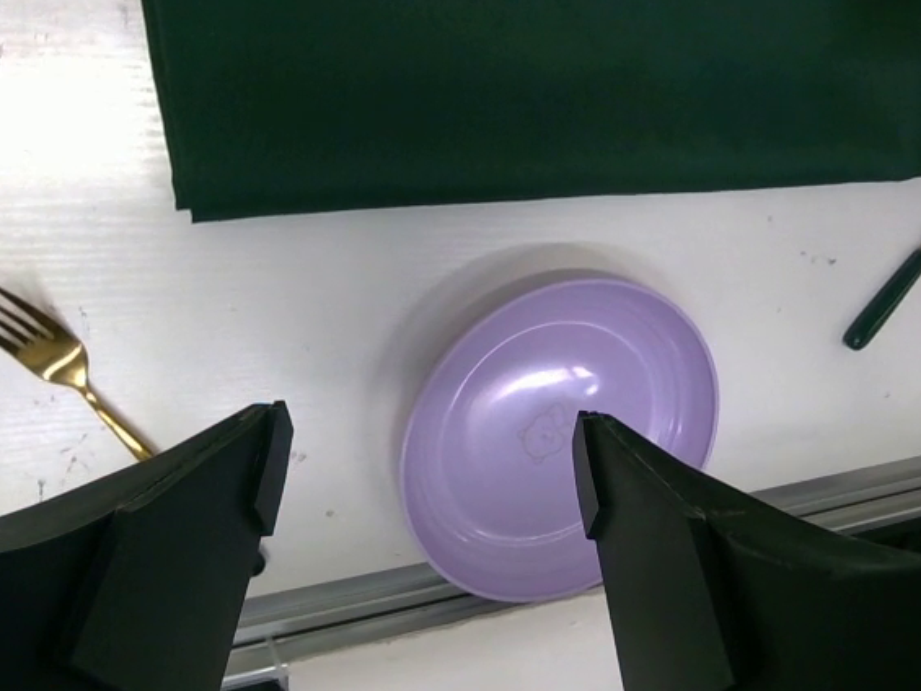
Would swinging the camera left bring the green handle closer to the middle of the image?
no
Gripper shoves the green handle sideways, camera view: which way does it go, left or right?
right
